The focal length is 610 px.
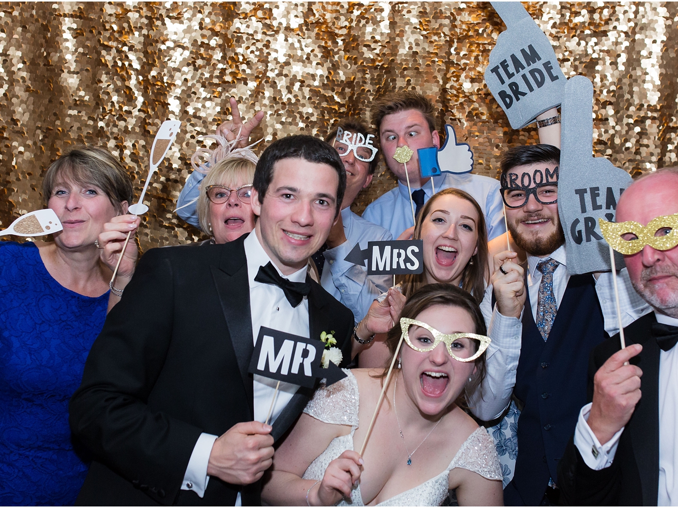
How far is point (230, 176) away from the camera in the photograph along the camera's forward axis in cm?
238

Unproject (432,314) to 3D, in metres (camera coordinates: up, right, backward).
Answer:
(-0.18, 0.28, -1.82)

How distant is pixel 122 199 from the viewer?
6.98 ft

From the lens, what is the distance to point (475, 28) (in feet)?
10.8

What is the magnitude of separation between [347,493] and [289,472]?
0.32 metres

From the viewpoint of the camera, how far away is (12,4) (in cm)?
298

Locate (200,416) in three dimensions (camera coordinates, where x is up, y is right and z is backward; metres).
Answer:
(-0.41, -0.35, -1.54)

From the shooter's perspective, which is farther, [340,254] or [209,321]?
[340,254]

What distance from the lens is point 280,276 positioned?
5.37 ft

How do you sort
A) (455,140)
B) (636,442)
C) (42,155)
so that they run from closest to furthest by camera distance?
(636,442) < (455,140) < (42,155)

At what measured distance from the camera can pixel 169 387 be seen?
5.11 ft

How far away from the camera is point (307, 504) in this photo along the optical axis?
1.65 m

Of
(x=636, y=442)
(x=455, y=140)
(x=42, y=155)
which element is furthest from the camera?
(x=42, y=155)

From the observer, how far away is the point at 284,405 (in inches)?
65.3

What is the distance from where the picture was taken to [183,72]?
317 centimetres

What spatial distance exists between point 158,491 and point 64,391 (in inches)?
26.3

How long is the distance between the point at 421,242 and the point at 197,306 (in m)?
0.78

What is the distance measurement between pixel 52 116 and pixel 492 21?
2320mm

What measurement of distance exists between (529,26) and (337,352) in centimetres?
157

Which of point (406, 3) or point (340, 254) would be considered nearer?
point (340, 254)

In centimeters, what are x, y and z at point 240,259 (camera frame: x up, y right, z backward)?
(-2, -27, -166)

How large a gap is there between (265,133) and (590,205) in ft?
6.20

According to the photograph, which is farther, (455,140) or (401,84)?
(401,84)
